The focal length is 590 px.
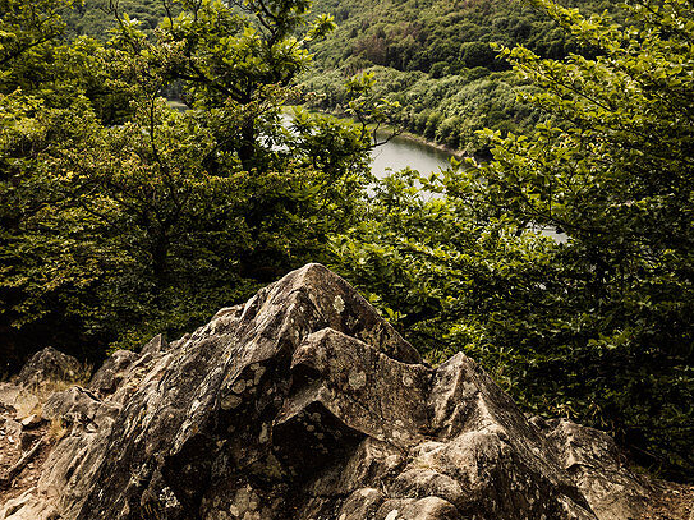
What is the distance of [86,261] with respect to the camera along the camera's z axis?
14.9 metres

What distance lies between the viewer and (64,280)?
13.9 meters

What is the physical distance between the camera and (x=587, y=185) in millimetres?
9341

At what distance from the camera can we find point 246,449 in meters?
5.47

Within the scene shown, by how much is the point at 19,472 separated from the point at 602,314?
805 centimetres

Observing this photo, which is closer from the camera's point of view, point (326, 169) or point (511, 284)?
point (511, 284)

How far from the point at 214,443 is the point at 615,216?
21.4 ft

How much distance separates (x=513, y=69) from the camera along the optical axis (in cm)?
1096

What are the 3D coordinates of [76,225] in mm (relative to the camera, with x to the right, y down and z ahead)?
(-7453, -999, 15580)

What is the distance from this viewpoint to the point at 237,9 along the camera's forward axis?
18.8m

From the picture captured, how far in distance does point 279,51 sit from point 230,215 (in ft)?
18.9

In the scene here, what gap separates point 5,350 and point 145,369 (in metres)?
9.78

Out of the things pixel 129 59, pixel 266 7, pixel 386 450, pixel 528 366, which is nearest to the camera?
pixel 386 450

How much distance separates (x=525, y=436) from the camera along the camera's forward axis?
5907 millimetres

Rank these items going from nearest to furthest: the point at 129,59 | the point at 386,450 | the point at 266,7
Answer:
1. the point at 386,450
2. the point at 129,59
3. the point at 266,7

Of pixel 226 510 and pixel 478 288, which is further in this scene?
pixel 478 288

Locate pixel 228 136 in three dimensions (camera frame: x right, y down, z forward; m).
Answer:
(-3.52, -3.70, 16.69)

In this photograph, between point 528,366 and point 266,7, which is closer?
point 528,366

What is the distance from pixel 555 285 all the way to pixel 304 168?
32.0 feet

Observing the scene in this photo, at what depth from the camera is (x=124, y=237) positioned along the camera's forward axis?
1523cm

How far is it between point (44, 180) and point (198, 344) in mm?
11695

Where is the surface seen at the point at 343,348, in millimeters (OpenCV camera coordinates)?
(-56, 789, 5591)

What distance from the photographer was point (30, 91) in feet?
83.9
